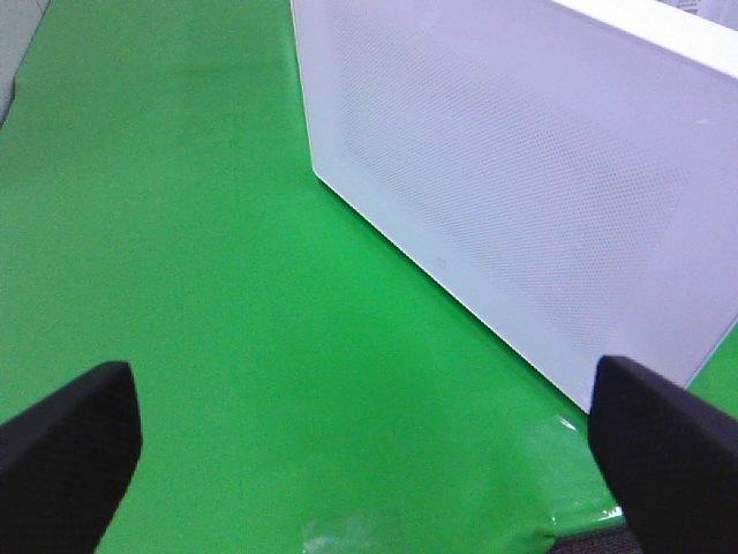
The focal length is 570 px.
I want to point straight at the green cloth at (331, 409). In my camera view, up or down? Answer: down
Which way is the green cloth at (331, 409) from the gripper, left or right? Answer: left
if the hand moves 17in straight ahead, does it still fall short of the green cloth at (331, 409)
Return a boolean. Answer: False
